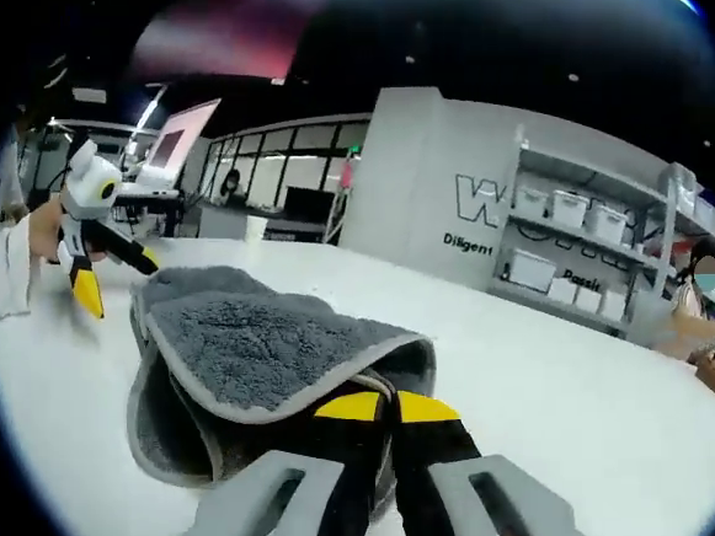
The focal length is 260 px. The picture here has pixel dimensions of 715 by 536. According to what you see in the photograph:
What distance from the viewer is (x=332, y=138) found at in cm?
388.4

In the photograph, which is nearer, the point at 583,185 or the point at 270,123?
the point at 583,185

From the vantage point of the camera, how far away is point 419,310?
492 mm

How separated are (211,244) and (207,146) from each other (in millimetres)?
7206

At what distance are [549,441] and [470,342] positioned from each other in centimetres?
23.2

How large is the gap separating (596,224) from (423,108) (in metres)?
2.168

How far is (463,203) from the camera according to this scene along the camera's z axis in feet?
8.076

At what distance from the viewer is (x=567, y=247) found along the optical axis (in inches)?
74.70

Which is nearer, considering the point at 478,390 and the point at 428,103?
the point at 478,390

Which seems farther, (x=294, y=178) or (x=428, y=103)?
(x=294, y=178)

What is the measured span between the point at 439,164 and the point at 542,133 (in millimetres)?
1222

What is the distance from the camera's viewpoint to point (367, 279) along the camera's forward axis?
658 millimetres

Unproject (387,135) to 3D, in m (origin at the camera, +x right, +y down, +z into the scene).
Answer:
(0.314, -1.522, 2.715)

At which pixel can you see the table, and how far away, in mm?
(563, 373), 292 mm

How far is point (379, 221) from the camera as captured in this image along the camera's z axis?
9.319 ft

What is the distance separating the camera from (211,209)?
100.59 inches

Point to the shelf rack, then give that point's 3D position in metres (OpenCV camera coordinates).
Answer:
(581,256), at (2.129, -0.126, 1.820)

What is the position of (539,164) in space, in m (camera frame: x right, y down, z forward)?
(1.567, -0.931, 1.744)

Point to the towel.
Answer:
(243, 348)

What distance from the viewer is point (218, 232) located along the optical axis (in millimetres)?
2451
